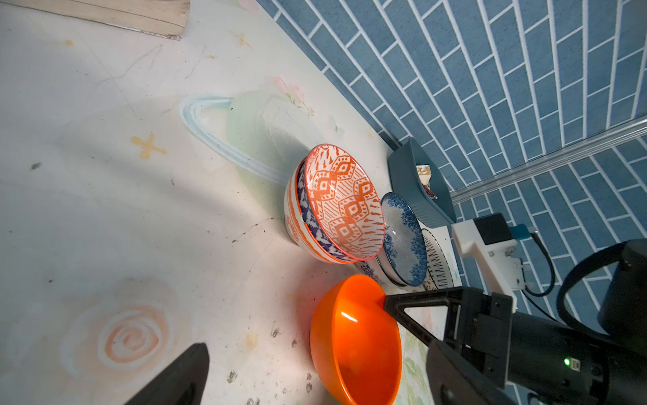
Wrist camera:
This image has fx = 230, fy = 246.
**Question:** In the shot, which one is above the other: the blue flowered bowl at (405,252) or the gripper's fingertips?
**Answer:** The blue flowered bowl at (405,252)

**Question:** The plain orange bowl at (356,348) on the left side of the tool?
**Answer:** Nope

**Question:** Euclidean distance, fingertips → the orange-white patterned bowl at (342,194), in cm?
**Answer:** 20.2 cm

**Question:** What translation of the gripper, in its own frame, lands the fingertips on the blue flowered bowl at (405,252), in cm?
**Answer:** Right: 13.0 cm / down: 10.5 cm / forward: 21.0 cm

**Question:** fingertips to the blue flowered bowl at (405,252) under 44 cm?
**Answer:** Yep

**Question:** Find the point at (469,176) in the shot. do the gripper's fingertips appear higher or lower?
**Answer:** Lower

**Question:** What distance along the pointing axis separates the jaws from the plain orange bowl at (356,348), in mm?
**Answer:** 102 mm

